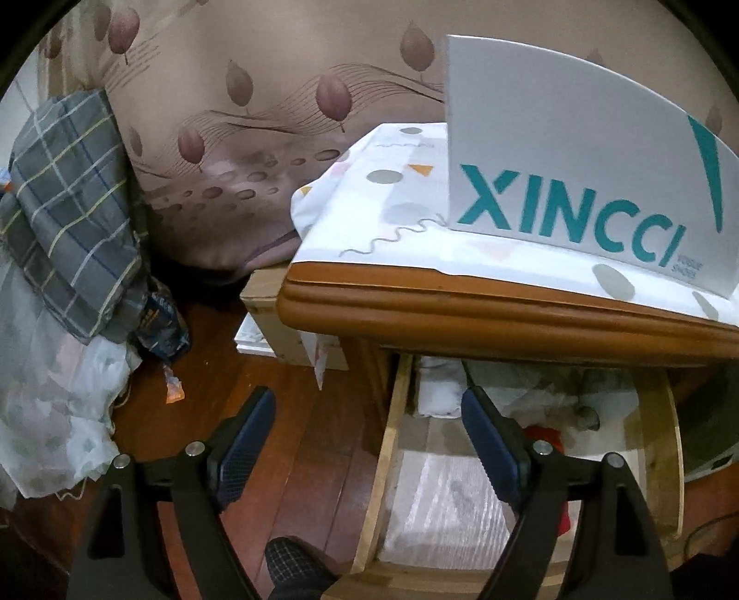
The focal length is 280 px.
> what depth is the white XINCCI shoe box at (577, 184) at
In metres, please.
0.116 meters
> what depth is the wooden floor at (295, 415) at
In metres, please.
0.602 meters
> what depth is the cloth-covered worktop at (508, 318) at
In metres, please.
0.130 meters
